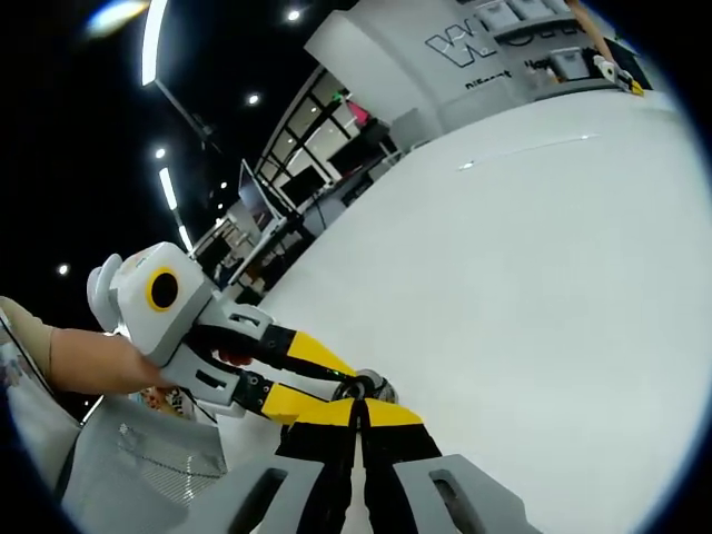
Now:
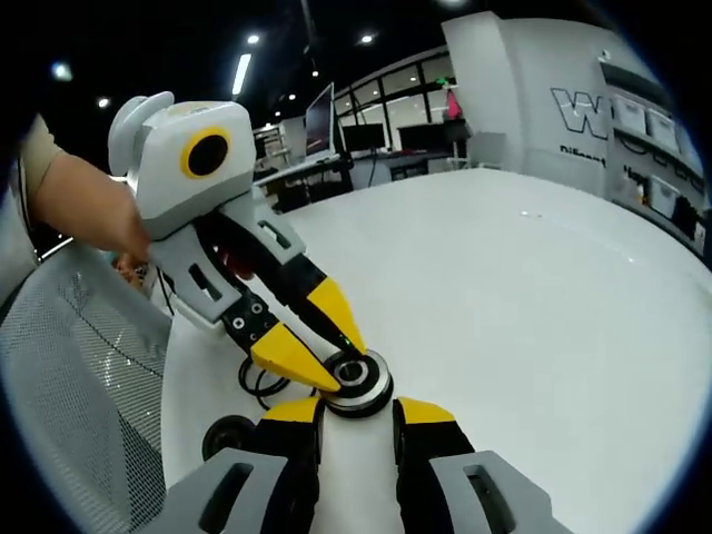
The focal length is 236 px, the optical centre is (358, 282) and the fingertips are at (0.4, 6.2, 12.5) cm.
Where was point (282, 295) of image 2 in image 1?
[274, 362]
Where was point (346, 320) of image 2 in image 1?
[327, 357]
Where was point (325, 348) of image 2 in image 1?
[327, 387]
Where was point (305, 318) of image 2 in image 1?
[300, 371]
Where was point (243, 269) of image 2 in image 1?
[243, 359]
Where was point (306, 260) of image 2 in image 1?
[276, 327]
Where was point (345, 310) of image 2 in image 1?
[322, 350]
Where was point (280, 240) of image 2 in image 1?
[252, 321]
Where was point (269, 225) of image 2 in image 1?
[238, 314]
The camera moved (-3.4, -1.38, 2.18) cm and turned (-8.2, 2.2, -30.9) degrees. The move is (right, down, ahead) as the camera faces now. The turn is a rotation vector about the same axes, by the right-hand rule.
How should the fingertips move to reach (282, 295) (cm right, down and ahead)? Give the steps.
In image 1: (274, 362)
Lens distortion: too large to triangulate
Estimated depth ≈ 13.5 cm
Right of the camera ≈ -4.6 cm
Down from the camera ≈ 0.8 cm
From the fingertips = (right, down, depth) - fingertips = (-4.6, 0.8, 13.5) - (0.4, 6.2, 12.5) = (-5.0, -5.4, 1.0) cm
Is that point where the fingertips would close? no
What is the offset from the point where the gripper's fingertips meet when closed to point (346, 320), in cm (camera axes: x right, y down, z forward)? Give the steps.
In image 1: (327, 357)
Lens distortion: small
With the camera's turn undone = (327, 357) rotated by (8.2, -2.2, 30.9) degrees = (294, 295)
Shift in x = 294 - 346 = -52 px
Pixels from centre = 294 - 358 = -64 px
Depth = (focal length × move right - pixels from centre × move ahead) / shift = (236 × (-3.4) - (-64) × 2.18) / (-52) = (-802.4 - (-139.52)) / (-52) = -662.88 / (-52) = 12.7 cm
Right of the camera = (x - centre x) × depth / focal length = (346 - 358) × 12.7 / 236 = -0.6 cm
Down from the camera = (y - centre y) × depth / focal length = (320 - 282) × 12.7 / 236 = 2.0 cm
From the fingertips = (right, down, depth) - fingertips = (-0.6, 2.0, 12.7) - (0.4, 6.2, 12.5) = (-1.0, -4.2, 0.2) cm
Is that point where the fingertips would close? no
